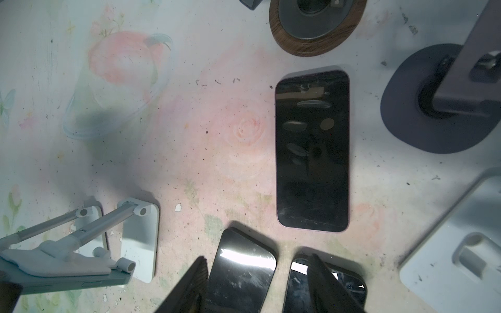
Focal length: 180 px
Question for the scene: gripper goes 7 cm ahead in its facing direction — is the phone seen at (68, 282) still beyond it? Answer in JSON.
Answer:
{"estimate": false}
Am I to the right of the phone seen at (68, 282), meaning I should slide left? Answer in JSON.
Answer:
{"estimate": true}
